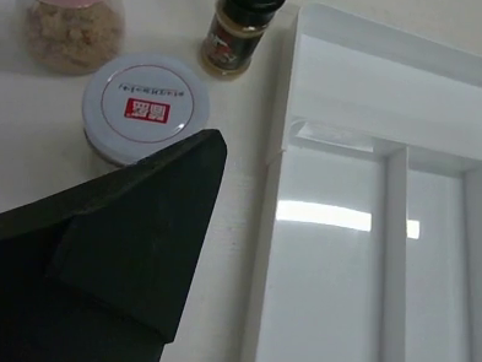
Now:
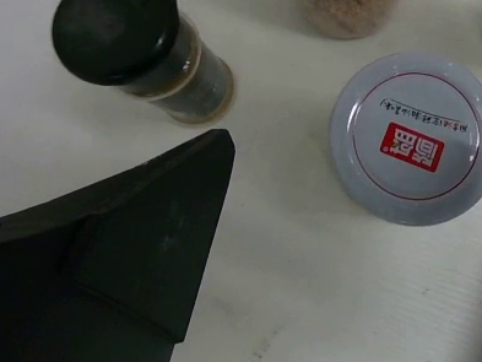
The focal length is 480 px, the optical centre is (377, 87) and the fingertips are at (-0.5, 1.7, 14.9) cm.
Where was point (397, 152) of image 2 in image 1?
[137, 115]
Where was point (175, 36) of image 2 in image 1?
out of view
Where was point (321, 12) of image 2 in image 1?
[54, 55]
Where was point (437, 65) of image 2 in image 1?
[156, 59]
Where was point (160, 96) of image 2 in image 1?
out of view
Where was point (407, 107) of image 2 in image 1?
[139, 87]
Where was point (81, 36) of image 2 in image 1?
out of view
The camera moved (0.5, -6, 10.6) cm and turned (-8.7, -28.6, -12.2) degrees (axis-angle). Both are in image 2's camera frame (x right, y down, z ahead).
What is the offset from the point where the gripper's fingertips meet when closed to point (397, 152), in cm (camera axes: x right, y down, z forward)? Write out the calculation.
In image 1: (137, 115)
Lens distortion: small
With the camera's turn undone = (137, 115) rotated by (8.7, 28.6, 12.2) degrees = (399, 20)
Shift in y = 20 - 152 = -132 px
Pixels from centre = 20 - 87 = -67 px
Depth = (focal length * move down - pixels from centre * move ahead) / shift = (480 * (-6) - (-67) * 10.6) / (-132) = (-2880 - (-710.2)) / (-132) = -2169.8 / (-132) = 16.4 cm
Right of the camera = (x - centre x) * depth / focal length = (397 - 377) * 16.4 / 480 = 0.7 cm
Down from the camera = (y - centre y) * depth / focal length = (152 - 87) * 16.4 / 480 = 2.2 cm
From the fingertips = (right, down, depth) - fingertips = (0.7, 2.2, 16.4) - (-0.5, 1.7, 14.9) = (1.2, 0.5, 1.5) cm
Between the fingers? maybe
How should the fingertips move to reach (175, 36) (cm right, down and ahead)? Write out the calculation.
In image 1: out of view, so can't triangulate
Estimated depth ~ 16.3 cm
Right of the camera = (x - centre x) * depth / focal length = (175 - 377) * 16.3 / 480 = -6.9 cm
Down from the camera = (y - centre y) * depth / focal length = (36 - 87) * 16.3 / 480 = -1.7 cm
From the fingertips = (right, down, depth) - fingertips = (-6.9, -1.7, 16.3) - (-0.5, 1.7, 14.9) = (-6.4, -3.4, 1.4) cm
Between the fingers? no
